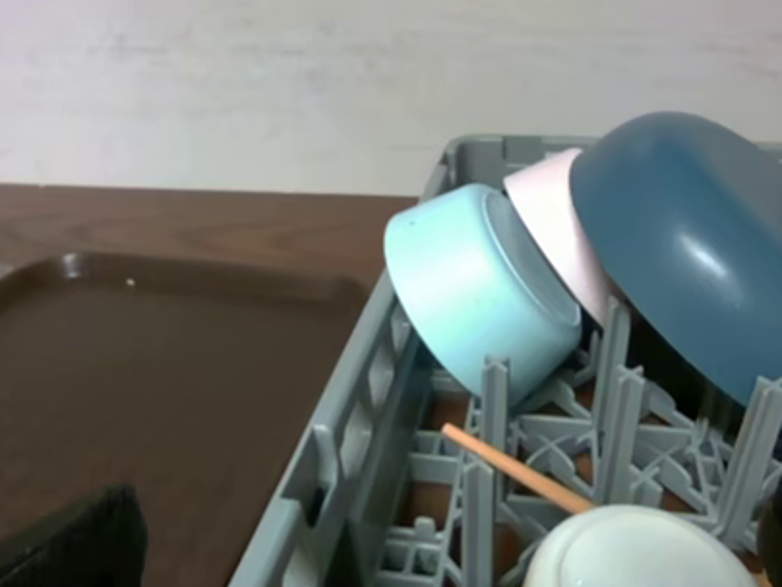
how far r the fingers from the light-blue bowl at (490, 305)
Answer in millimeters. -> 194
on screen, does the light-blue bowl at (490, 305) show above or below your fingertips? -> above
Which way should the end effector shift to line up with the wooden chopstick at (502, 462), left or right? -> right
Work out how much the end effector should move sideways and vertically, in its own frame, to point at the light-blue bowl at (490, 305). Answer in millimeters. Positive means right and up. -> [20, -48]
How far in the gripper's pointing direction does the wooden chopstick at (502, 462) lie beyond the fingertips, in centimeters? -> 9.6
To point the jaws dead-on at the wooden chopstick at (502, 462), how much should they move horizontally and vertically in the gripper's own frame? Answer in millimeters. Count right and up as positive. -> [19, -63]
